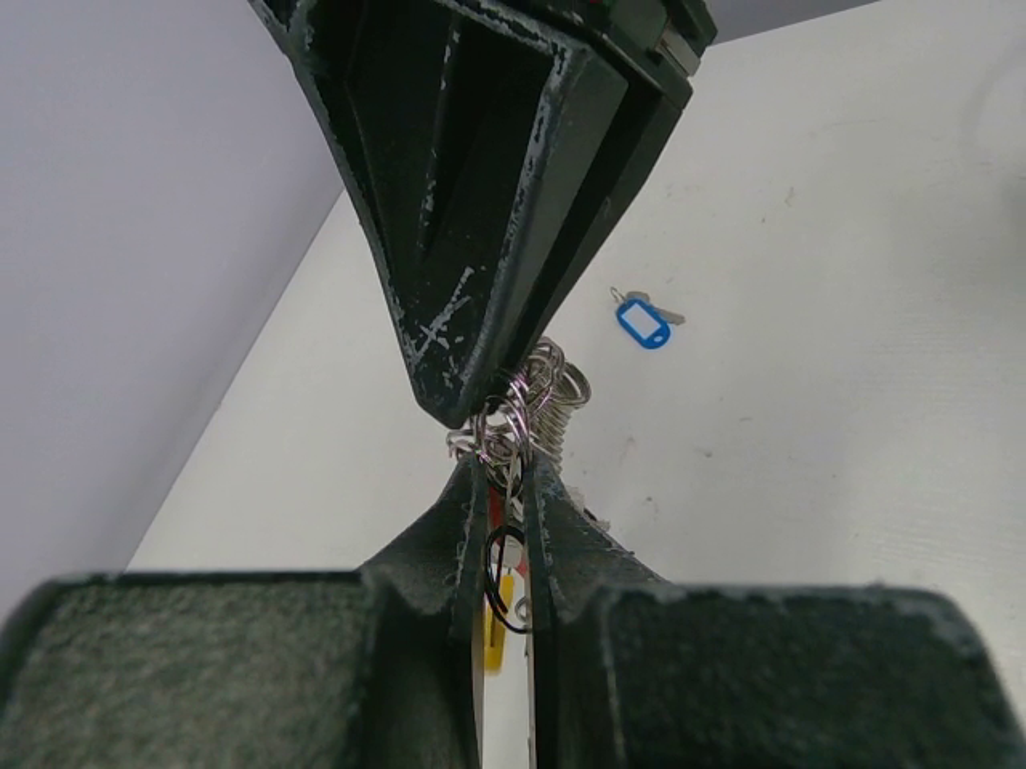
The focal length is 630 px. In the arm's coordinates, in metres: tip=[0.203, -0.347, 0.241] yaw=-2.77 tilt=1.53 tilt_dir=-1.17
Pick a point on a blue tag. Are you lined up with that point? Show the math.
Blue tag: at (638, 319)
Spot straight below the gripper: (514, 466)
Offset right in the picture ≈ -0.018 m (measured in the arm's xy plane; from this camera angle, the point appears right of the landing spot)
Offset up in the picture ≈ 0.230 m
Picture right, in the arm's axes = (cos(yaw), sin(yaw)) = (cos(-2.77), sin(-2.77)) = (-0.932, -0.363)
Picture up, in the arm's axes = (-sin(yaw), cos(yaw)) = (0.363, -0.932)
Move = offset right * picture right + offset up * picture up = -0.018 * (-0.932, -0.363) + 0.230 * (0.363, -0.932) = (0.100, -0.208) m
Target = tip + move = (0.203, -0.347) + (0.100, -0.208) = (0.303, -0.555) m
Distance to move = sqrt(0.100^2 + (-0.208)^2) = 0.231 m
Lined up (within 0.02 m)? 0.231 >= 0.02, so no
